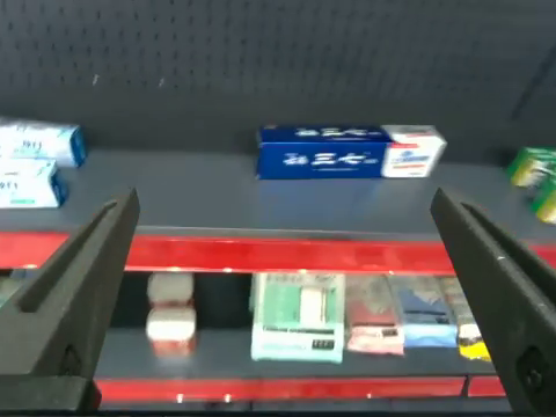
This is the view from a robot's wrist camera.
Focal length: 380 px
Input: Tell me the distance between the camera and the point near (350, 152). Answer in centimetres. Round it. Leave out the unit.
Output: 45
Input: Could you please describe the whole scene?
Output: The photo shows store-style shelving with a dark perforated back panel and packaged goods on the shelves. Boxes lie on the upper shelf, with various other packages on the one below. Two dark gripper fingers reach in from the left and right sides.
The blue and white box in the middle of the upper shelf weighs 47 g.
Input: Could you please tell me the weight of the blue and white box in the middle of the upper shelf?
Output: 47 g
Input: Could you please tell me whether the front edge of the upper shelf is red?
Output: Yes, the front edge of the upper shelf is red.
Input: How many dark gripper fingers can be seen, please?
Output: Two
Input: Tell me how far into the scene the surface at (145, 263) sits, measured from the camera. Answer in centimetres. Round it. Leave out the unit.
Output: 38
